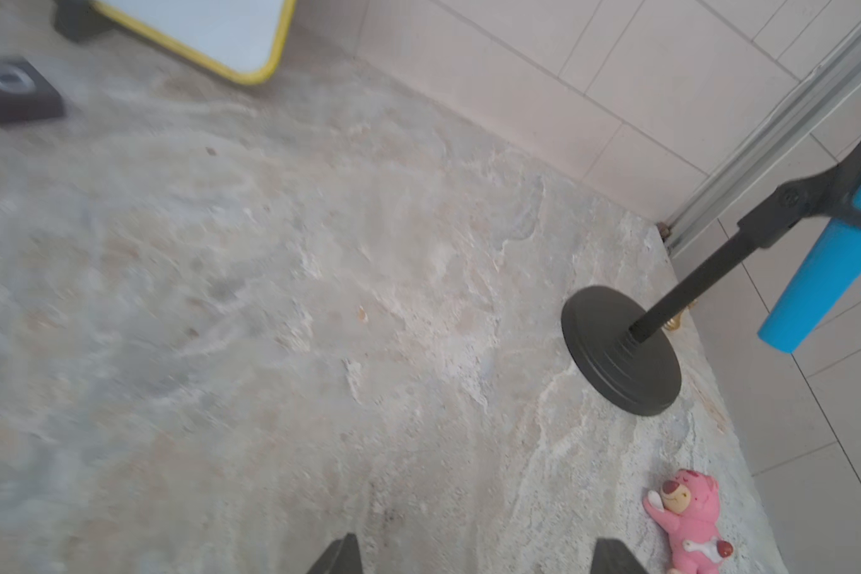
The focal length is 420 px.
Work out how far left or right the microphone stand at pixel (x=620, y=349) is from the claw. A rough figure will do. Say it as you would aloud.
right twelve centimetres
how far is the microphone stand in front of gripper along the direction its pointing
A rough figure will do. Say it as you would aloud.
twenty-four centimetres
